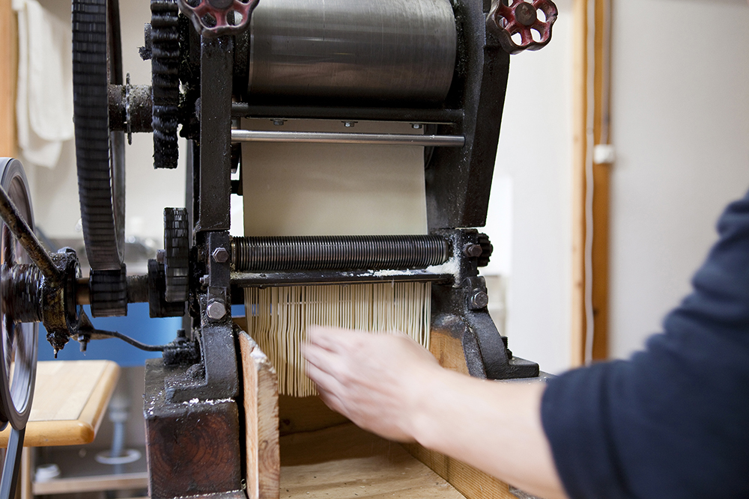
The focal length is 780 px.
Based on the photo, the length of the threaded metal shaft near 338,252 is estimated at 24 cm.
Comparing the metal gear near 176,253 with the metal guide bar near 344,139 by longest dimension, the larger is the metal guide bar.
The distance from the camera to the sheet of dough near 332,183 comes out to 93 cm.
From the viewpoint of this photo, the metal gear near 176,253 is 82 cm away.
